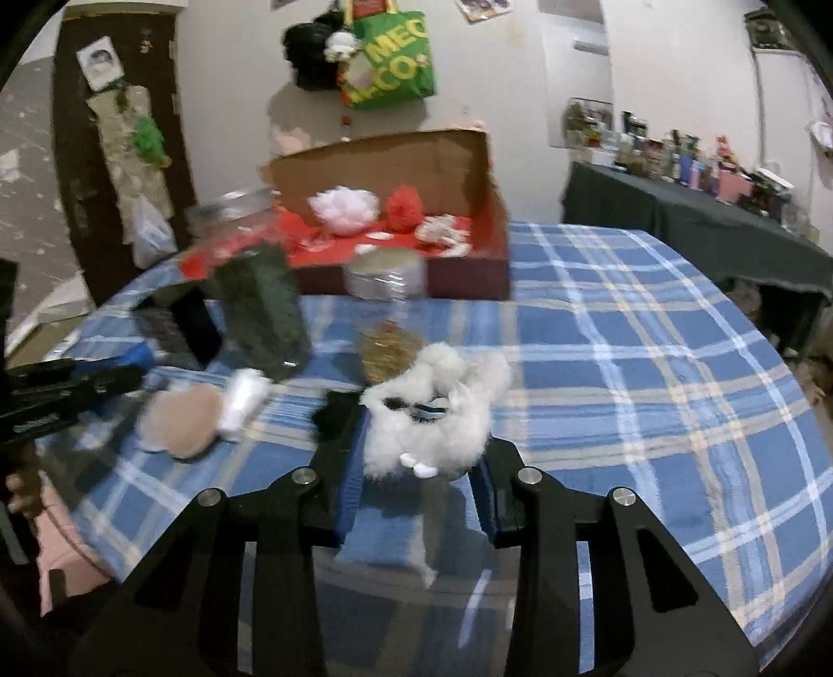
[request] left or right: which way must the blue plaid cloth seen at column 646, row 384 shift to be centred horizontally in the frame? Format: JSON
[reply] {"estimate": "left"}
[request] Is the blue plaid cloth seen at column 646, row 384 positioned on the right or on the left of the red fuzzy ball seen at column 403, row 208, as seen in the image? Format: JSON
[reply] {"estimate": "right"}
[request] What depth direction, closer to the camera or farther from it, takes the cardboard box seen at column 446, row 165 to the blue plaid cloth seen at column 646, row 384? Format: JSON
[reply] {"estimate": "closer"}
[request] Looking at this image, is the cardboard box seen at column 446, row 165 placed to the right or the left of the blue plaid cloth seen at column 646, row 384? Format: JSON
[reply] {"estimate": "left"}
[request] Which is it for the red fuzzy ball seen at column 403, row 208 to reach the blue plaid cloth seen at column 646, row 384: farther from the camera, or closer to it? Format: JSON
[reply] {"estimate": "closer"}
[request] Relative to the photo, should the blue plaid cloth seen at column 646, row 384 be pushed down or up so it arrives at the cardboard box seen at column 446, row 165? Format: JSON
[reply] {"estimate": "up"}
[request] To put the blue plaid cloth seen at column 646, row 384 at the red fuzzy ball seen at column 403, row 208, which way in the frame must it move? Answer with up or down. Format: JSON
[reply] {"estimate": "up"}
